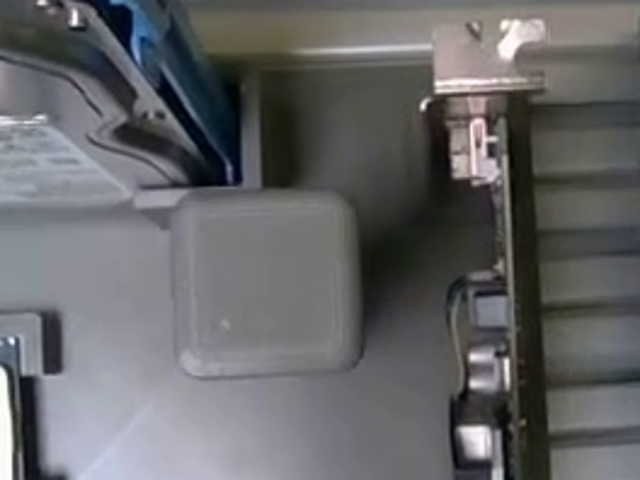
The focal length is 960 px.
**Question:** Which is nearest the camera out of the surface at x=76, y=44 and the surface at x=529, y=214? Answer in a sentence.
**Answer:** From the camera's viewpoint, the closer of the surface at x=76, y=44 and the surface at x=529, y=214 is the surface at x=76, y=44.

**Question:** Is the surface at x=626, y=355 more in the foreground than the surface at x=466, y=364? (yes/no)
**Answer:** No

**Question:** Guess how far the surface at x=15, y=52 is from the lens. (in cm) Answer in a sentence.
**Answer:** Looking through the camera, the surface at x=15, y=52 is about 15.5 cm away.

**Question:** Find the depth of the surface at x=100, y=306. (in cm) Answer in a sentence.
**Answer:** The camera is separated from the surface at x=100, y=306 by 28.8 cm.

